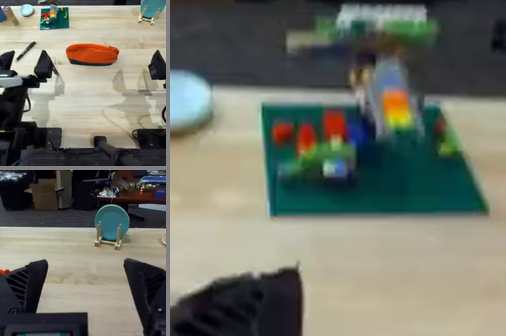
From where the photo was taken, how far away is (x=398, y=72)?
554 millimetres

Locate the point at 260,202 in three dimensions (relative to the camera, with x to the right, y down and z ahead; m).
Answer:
(-0.057, 0.025, 0.538)

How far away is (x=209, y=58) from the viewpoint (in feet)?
9.210

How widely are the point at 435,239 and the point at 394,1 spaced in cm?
298.3

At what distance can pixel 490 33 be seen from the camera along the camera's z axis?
3148 mm

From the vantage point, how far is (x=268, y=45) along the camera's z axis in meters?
2.948

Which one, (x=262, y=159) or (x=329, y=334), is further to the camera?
(x=262, y=159)

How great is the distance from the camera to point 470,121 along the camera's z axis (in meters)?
0.663

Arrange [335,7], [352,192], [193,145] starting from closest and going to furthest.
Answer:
1. [352,192]
2. [193,145]
3. [335,7]

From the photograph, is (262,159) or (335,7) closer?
(262,159)

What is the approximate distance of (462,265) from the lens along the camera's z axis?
496 mm

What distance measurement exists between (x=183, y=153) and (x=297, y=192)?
0.104m

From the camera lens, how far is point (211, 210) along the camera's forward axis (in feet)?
1.720

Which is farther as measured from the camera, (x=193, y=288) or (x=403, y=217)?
(x=403, y=217)

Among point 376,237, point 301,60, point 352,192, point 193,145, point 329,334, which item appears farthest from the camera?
point 301,60

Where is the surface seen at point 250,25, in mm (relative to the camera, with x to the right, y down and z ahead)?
(-361, -580, 3087)

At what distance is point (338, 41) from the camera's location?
22.15 inches

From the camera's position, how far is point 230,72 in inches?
107.20

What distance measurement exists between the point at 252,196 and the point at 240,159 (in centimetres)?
5.1

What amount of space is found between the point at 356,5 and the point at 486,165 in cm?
289.4

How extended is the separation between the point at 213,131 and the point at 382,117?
0.166 meters

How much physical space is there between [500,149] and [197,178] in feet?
0.823

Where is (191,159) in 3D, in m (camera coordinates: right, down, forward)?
(-0.115, -0.006, 0.577)
